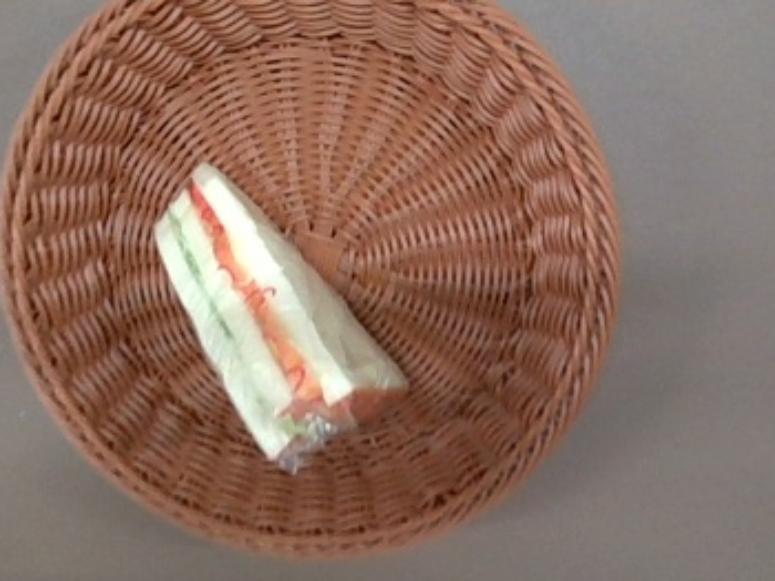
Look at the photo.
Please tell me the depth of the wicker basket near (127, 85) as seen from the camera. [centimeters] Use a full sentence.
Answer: From the viewpoint of this photo, the wicker basket near (127, 85) is 40.2 centimeters away.
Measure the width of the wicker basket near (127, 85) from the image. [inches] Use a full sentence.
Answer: The true width of the wicker basket near (127, 85) is 11.3 inches.
